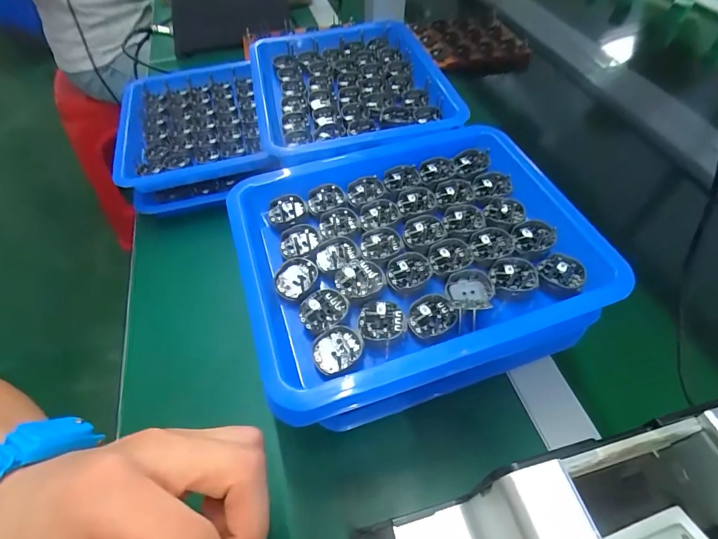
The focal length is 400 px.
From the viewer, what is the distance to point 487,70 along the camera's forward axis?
2.218ft

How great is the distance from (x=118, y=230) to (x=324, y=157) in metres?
1.198

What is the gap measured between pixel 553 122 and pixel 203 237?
1.254m

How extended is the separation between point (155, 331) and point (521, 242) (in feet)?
1.728

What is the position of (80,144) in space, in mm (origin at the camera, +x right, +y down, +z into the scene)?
(-794, -354, 1130)

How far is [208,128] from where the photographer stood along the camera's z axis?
1.521ft

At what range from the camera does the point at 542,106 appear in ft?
4.046

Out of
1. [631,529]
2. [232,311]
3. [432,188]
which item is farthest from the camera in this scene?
[232,311]

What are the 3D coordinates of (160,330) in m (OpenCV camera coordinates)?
(-0.289, 0.089, 0.579)

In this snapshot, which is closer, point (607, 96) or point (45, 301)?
point (607, 96)

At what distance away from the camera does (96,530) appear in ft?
0.497

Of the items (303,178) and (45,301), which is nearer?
(303,178)

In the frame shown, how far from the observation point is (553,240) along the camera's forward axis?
0.835 ft

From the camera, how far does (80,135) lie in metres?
1.124

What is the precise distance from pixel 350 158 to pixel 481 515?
23.9cm

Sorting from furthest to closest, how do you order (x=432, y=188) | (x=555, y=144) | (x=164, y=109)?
(x=555, y=144)
(x=164, y=109)
(x=432, y=188)

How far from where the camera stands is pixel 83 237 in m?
1.652

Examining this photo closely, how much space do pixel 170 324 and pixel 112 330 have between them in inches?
55.08

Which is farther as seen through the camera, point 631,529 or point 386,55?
point 386,55

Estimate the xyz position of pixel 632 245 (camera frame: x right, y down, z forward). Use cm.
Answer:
(75.0, -6.5, 108.9)

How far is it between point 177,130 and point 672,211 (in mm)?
1137

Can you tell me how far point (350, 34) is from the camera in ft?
1.468

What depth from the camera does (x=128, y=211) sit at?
1203mm
